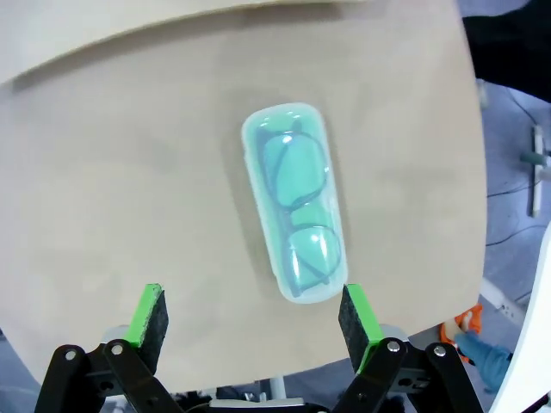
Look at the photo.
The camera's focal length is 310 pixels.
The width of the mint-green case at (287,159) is 62 mm.
